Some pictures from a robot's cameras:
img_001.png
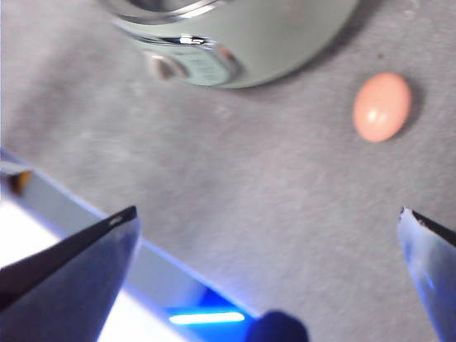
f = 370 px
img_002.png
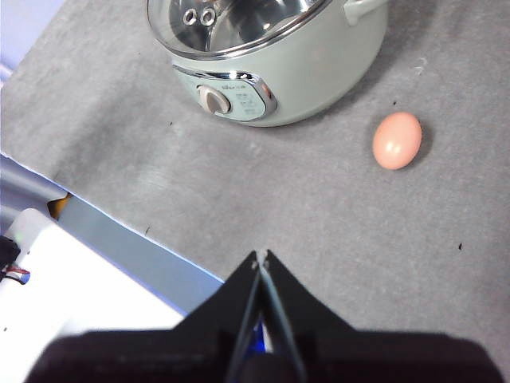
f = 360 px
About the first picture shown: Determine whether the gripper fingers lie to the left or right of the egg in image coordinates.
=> left
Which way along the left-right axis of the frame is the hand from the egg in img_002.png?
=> left
